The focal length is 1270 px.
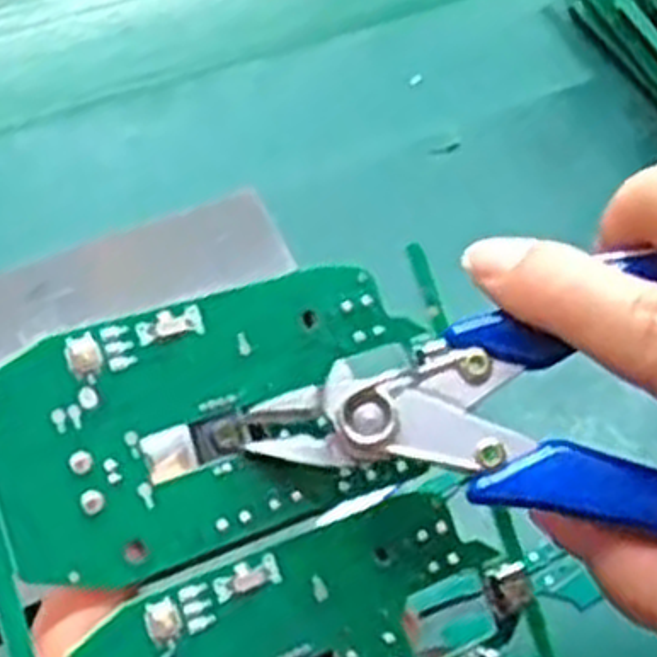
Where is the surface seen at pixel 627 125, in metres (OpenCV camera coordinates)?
(0.099, -0.068, 0.418)

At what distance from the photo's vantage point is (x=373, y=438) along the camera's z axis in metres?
0.234

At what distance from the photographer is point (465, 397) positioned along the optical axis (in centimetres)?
24.3

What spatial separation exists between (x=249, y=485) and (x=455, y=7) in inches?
9.88

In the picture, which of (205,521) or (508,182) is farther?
(508,182)

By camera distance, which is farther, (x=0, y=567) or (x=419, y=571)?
(x=419, y=571)

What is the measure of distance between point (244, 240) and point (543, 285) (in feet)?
0.522

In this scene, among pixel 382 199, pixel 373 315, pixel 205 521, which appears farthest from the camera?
pixel 382 199

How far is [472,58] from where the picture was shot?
1.412 ft

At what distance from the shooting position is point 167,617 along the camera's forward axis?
0.737 ft

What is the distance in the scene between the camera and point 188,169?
40.5cm

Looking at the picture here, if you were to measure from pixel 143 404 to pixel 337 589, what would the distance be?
0.052m

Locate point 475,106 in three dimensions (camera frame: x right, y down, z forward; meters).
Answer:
(0.049, -0.075, 0.423)

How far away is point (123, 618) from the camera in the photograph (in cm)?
22.0

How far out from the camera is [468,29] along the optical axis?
1.423 ft

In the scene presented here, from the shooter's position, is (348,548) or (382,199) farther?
(382,199)

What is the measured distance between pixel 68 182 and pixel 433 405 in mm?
192

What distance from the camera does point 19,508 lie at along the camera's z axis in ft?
0.703

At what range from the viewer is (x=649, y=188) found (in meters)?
0.232

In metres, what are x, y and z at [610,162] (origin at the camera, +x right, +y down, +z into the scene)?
(0.092, -0.054, 0.411)

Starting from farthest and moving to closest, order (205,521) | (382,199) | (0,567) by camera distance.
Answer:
(382,199) → (205,521) → (0,567)

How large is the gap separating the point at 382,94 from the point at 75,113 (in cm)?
10.1

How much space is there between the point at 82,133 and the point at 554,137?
154mm
